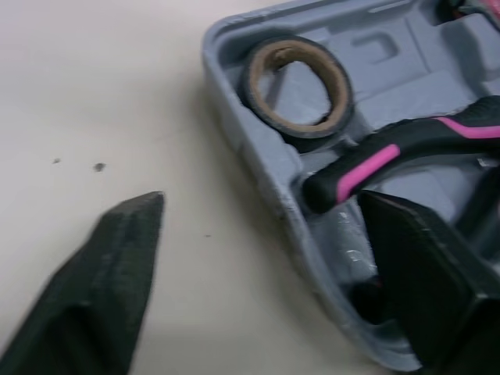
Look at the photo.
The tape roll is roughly 4.3 centimetres across.
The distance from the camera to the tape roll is 11.4 centimetres.
